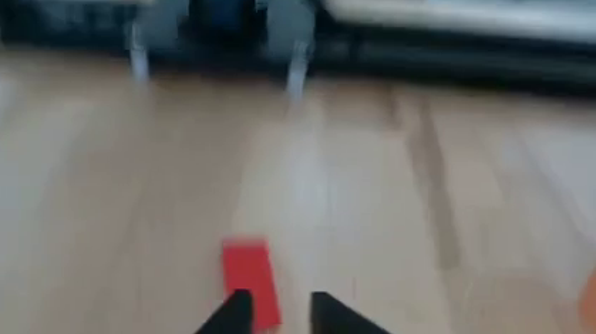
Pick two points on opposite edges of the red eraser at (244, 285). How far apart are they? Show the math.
Physical size ≈ 2.0 cm
Endpoints: (227, 289), (273, 281)
Size in the image = √((273 − 227)² + (289 − 281)²) = 47 px
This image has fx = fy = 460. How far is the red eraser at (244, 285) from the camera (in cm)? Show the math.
Depth = focal length × physical size ÷ size in the image = 460 × 2.0 ÷ 47 = 19.6 cm
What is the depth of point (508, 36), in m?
0.35
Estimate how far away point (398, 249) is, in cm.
21.6
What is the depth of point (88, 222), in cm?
22.2
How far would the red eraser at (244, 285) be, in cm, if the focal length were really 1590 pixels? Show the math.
Depth = focal length × physical size ÷ size in the image = 1590 × 2.0 ÷ 47 = 67.7 cm
